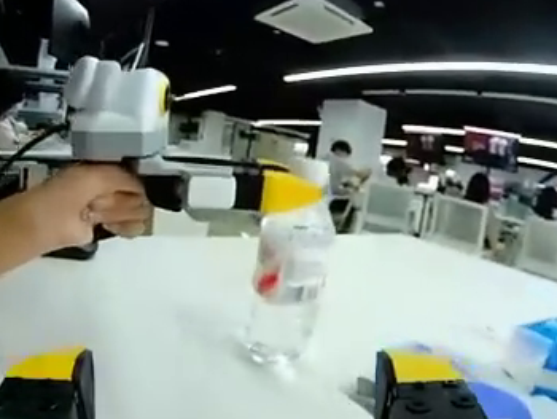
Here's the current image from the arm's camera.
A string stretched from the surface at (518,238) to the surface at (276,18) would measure 3.09 metres.
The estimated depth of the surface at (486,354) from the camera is 0.33 metres.
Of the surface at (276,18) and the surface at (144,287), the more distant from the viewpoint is the surface at (276,18).
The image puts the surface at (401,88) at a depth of 4.57 metres.
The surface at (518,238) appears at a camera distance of 2.15 metres.
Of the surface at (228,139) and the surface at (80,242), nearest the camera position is the surface at (80,242).
